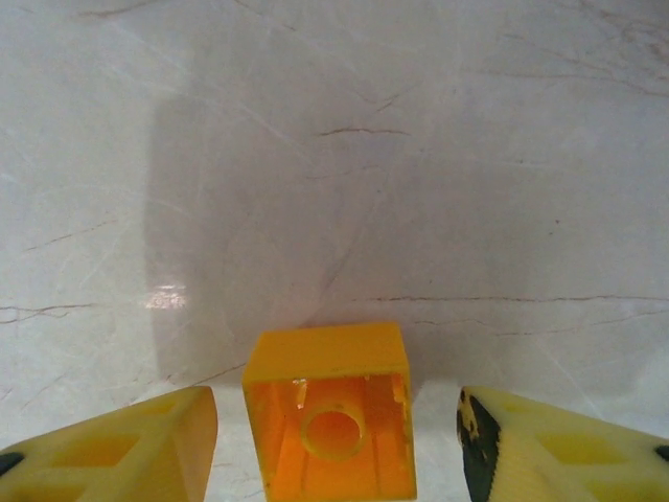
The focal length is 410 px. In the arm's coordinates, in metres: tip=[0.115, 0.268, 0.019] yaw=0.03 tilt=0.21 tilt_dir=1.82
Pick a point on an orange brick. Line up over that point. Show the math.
Orange brick: pixel (332, 424)
Where the gripper would land: (336, 407)
Error right in the image ≈ -0.001 m
Error up in the image ≈ -0.004 m
Image right, in the arm's axes = (cos(yaw), sin(yaw)) = (cos(0.03), sin(0.03)) = (1.000, 0.030)
Image up, in the arm's axes = (-sin(yaw), cos(yaw)) = (-0.030, 1.000)
Move = error right × image right + error up × image up = -0.001 × (1.000, 0.030) + (-0.004) × (-0.030, 1.000) = (-0.001, -0.004) m
Target = tip + move = (0.115, 0.268) + (-0.001, -0.004) = (0.114, 0.264) m
Distance to move = √((-0.001)² + (-0.004)²) = 0.004 m
Lined up before moving (within 0.02 m)? 0.004 < 0.02, so yes
